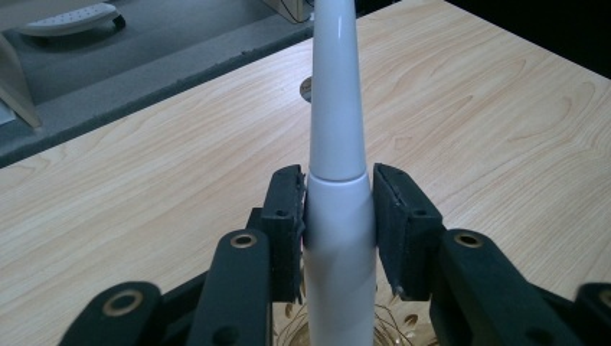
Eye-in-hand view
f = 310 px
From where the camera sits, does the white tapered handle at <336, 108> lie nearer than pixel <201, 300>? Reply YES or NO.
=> NO
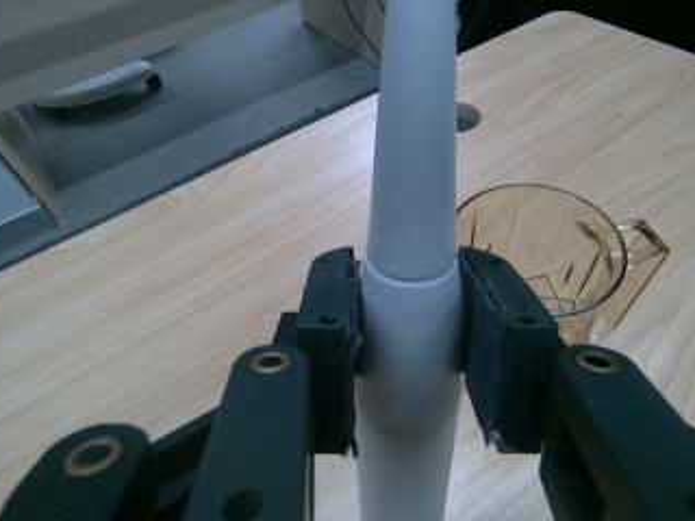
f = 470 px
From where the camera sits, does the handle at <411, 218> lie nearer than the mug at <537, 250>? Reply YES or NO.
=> YES
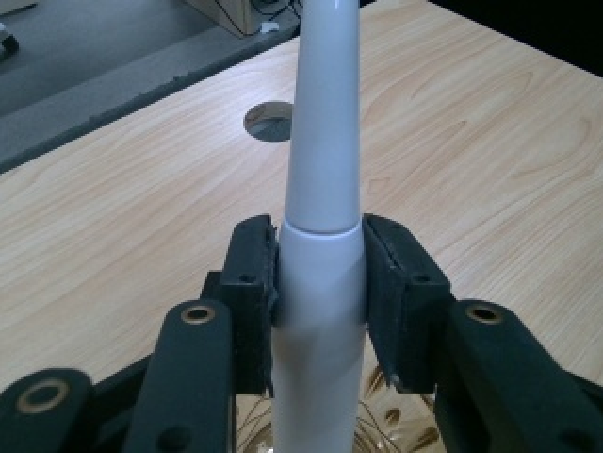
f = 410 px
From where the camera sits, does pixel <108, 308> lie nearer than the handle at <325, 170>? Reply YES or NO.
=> NO
